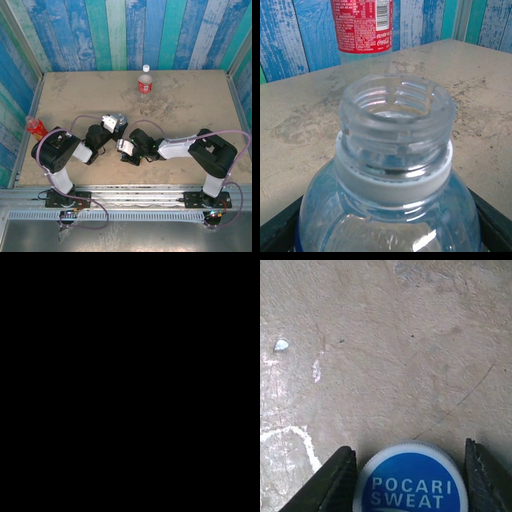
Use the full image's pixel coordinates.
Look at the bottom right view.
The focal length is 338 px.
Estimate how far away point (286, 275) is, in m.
0.119
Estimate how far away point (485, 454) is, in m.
0.083
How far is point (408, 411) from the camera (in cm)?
10.3
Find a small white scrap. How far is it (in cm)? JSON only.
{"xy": [281, 345], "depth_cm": 11.2}
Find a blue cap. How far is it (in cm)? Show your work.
Location: (410, 497)
Endpoints: (353, 500), (467, 500)
Span in pixels = 467 - 353 = 114 px
True span ~ 2.9 cm
Depth = focal length * true span / span in pixels = 338 * 2.9 / 114 = 8.6 cm
